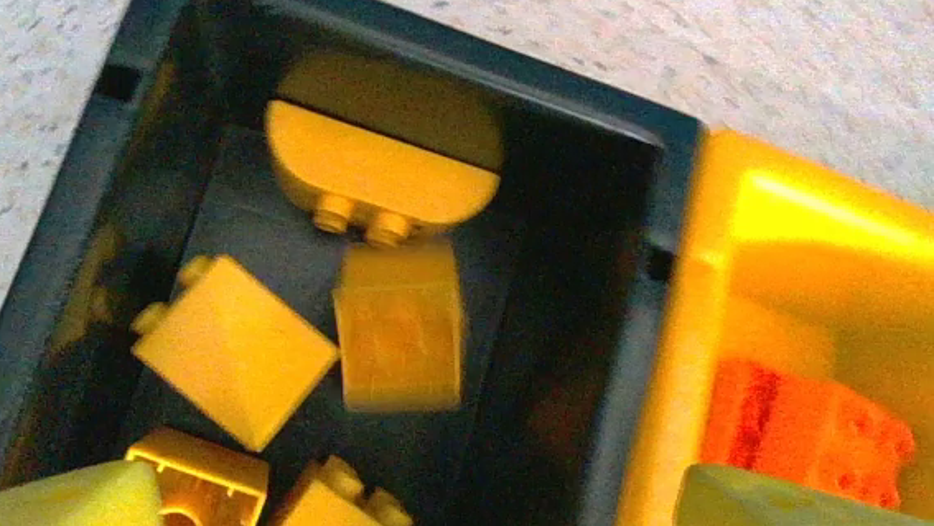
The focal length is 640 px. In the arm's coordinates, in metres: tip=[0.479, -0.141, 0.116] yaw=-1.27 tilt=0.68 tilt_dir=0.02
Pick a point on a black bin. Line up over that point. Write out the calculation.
Black bin: at (61, 279)
Where the gripper would land: (342, 435)
Offset right in the picture: about -0.058 m
Offset up in the picture: about 0.034 m
Picture right, in the arm's axes = (cos(yaw), sin(yaw)) = (cos(-1.27), sin(-1.27)) = (0.296, -0.955)
Picture up, in the arm's axes = (-sin(yaw), cos(yaw)) = (0.955, 0.296)
Move = offset right * picture right + offset up * picture up = -0.058 * (0.296, -0.955) + 0.034 * (0.955, 0.296) = (0.015, 0.065) m
Target = tip + move = (0.479, -0.141) + (0.015, 0.065) = (0.494, -0.076) m
Length of the move = sqrt(0.015^2 + 0.065^2) = 0.067 m
Lined up already (within 0.02 m)? 0.067 >= 0.02, so no
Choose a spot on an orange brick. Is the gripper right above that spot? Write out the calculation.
Orange brick: at (811, 436)
Where the gripper would land: (342, 435)
Offset right in the picture: about 0.127 m
Offset up in the picture: about 0.001 m
Picture right, in the arm's axes = (cos(yaw), sin(yaw)) = (cos(-1.27), sin(-1.27)) = (0.296, -0.955)
Picture up, in the arm's axes = (-sin(yaw), cos(yaw)) = (0.955, 0.296)
Move = offset right * picture right + offset up * picture up = 0.127 * (0.296, -0.955) + 0.001 * (0.955, 0.296) = (0.039, -0.121) m
Target = tip + move = (0.479, -0.141) + (0.039, -0.121) = (0.518, -0.262) m
Length of the move = sqrt(0.039^2 + (-0.121)^2) = 0.127 m
Lined up (within 0.02 m)? 0.127 >= 0.02, so no
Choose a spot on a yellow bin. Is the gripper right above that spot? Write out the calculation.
Yellow bin: at (712, 279)
Where the gripper would land: (342, 435)
Offset right in the picture: about 0.067 m
Offset up in the picture: about 0.038 m
Picture right, in the arm's axes = (cos(yaw), sin(yaw)) = (cos(-1.27), sin(-1.27)) = (0.296, -0.955)
Picture up, in the arm's axes = (-sin(yaw), cos(yaw)) = (0.955, 0.296)
Move = offset right * picture right + offset up * picture up = 0.067 * (0.296, -0.955) + 0.038 * (0.955, 0.296) = (0.056, -0.053) m
Target = tip + move = (0.479, -0.141) + (0.056, -0.053) = (0.535, -0.194) m
Length of the move = sqrt(0.056^2 + (-0.053)^2) = 0.077 m
Lined up (within 0.02 m)? 0.077 >= 0.02, so no
